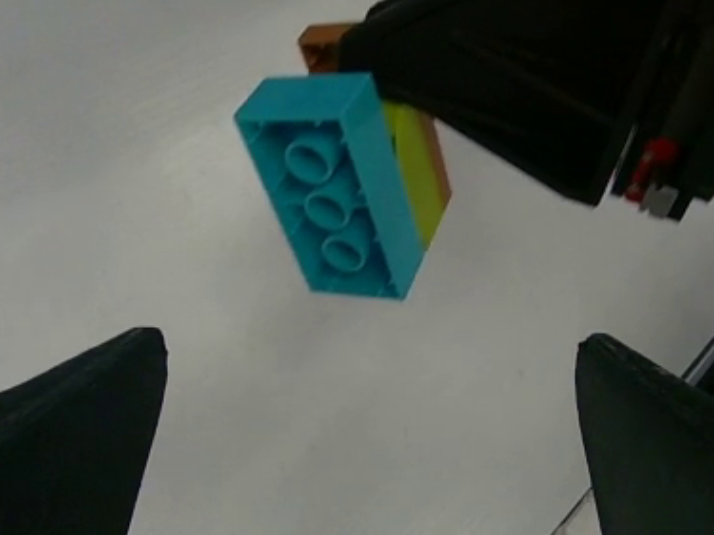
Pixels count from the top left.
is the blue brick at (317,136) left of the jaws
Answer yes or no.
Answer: yes
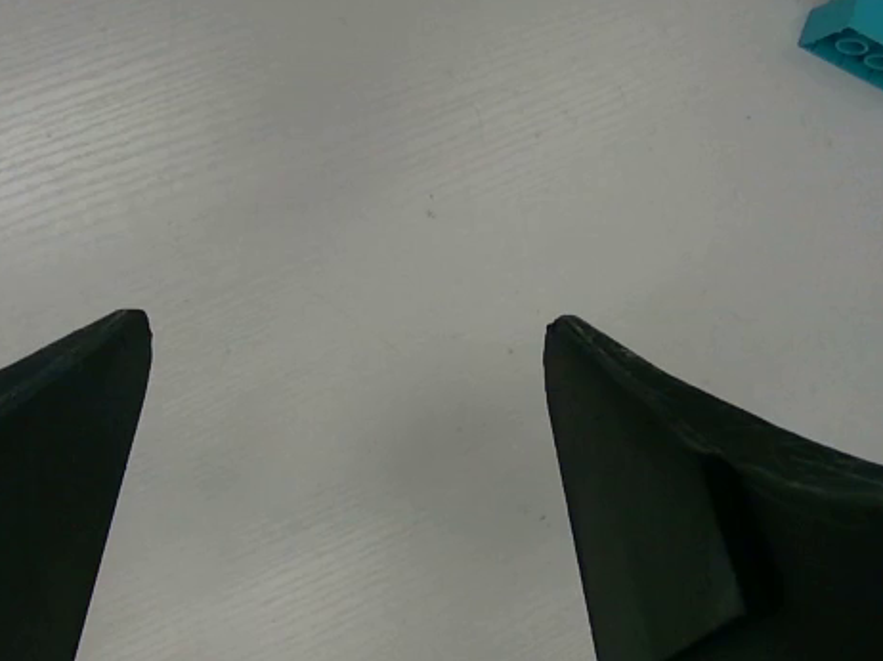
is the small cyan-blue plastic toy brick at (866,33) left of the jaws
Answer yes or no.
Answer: no
